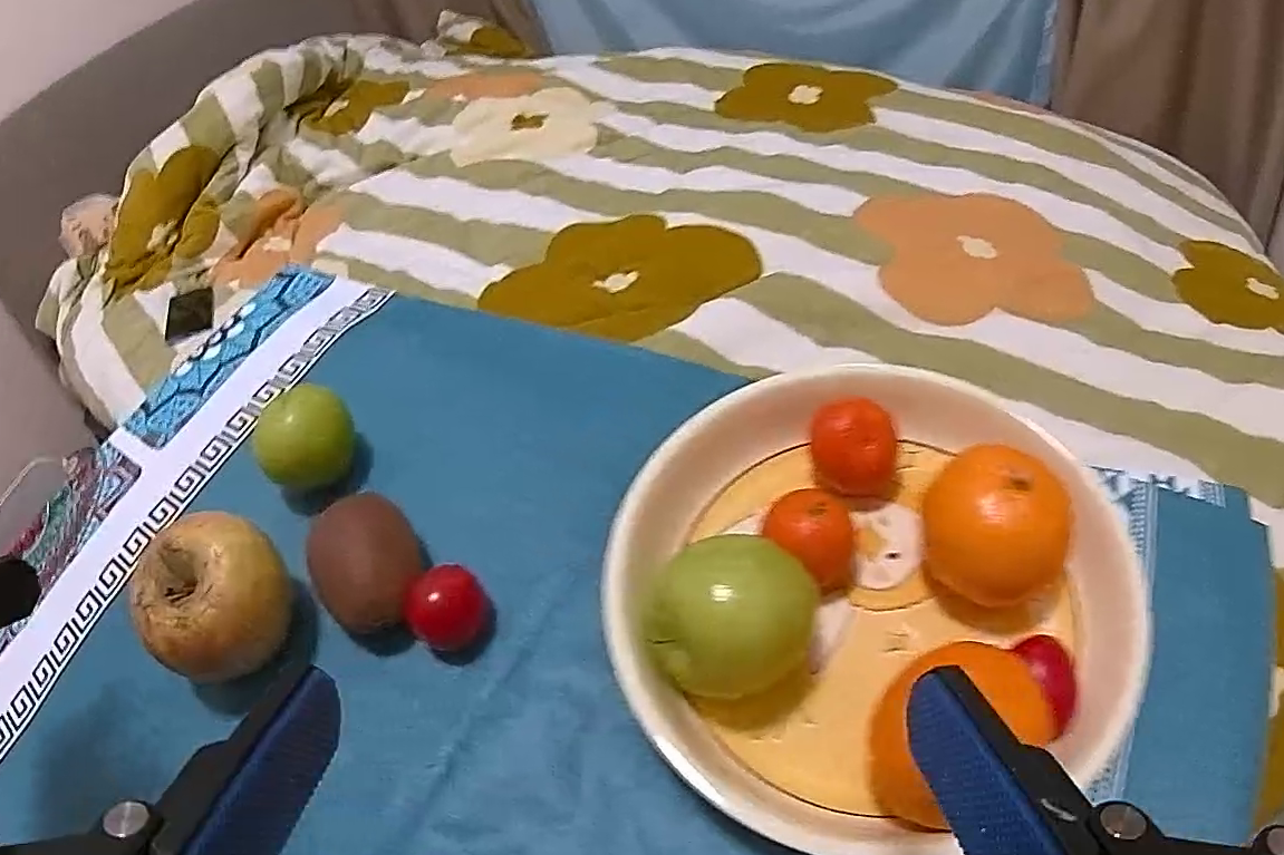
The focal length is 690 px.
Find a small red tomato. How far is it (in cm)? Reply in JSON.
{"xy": [446, 602], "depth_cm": 24.5}
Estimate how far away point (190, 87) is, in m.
1.044
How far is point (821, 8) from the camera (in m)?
1.141
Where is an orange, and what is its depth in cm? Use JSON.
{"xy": [997, 511], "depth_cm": 20.4}
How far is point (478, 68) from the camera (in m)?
1.185
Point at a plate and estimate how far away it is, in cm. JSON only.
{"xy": [762, 420], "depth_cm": 27.9}
